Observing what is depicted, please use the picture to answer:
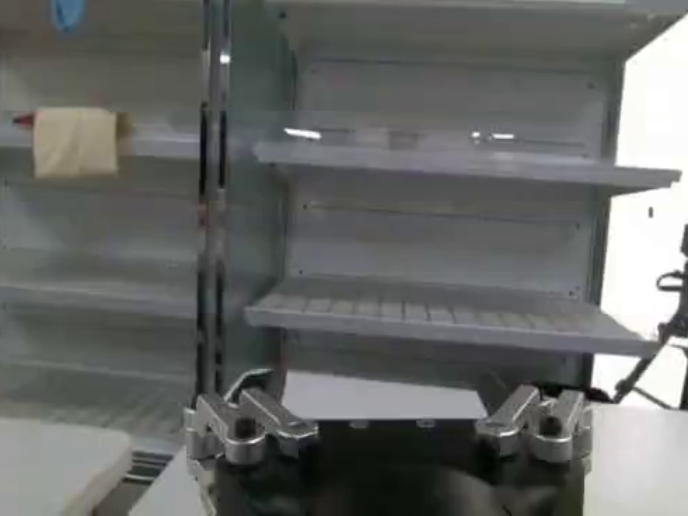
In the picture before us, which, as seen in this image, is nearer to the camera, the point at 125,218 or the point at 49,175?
the point at 49,175

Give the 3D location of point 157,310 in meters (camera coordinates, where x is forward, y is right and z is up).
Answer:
(1.054, -0.421, -0.119)

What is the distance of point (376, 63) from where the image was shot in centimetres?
132.4

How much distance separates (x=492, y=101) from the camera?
1.30 meters

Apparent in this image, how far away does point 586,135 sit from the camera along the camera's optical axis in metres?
1.29

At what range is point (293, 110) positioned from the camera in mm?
1362

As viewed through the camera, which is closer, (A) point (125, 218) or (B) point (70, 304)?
(B) point (70, 304)

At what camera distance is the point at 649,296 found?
4.340ft

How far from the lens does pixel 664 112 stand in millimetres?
1321

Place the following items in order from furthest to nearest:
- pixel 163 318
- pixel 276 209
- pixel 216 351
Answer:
1. pixel 163 318
2. pixel 276 209
3. pixel 216 351

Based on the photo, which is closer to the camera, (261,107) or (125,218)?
(261,107)

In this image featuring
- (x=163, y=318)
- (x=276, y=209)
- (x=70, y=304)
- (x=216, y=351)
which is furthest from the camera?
(x=163, y=318)

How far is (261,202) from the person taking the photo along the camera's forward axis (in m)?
1.15

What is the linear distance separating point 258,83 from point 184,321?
0.74m

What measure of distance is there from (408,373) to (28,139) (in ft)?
3.69

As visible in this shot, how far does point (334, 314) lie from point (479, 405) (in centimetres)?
57.1

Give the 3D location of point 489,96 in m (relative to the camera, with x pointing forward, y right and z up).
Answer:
(1.304, 0.414, 0.459)

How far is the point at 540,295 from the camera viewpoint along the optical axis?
4.257 ft

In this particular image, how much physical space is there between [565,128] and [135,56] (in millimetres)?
1273

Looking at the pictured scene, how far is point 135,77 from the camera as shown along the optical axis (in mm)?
1398

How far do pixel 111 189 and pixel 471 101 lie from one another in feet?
3.63

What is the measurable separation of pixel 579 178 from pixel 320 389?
0.72m

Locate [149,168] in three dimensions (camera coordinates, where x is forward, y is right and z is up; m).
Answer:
(1.405, -0.585, 0.267)
